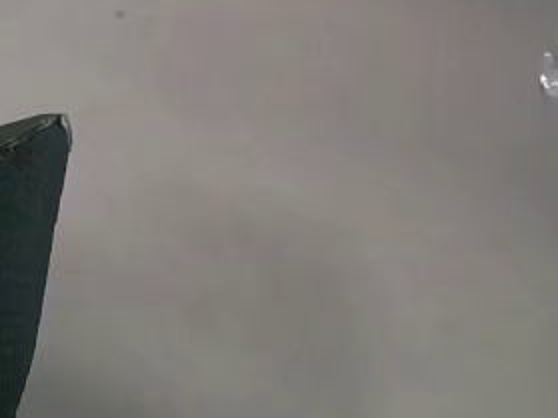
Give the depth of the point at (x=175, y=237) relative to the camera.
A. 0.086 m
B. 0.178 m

B

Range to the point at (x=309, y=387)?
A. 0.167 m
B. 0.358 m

A

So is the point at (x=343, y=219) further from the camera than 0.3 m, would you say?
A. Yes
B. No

B

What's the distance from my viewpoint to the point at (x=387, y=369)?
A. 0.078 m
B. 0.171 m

B

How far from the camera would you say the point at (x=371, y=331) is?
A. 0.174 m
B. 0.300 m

A

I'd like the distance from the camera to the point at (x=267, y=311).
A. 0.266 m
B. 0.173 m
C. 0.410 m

B

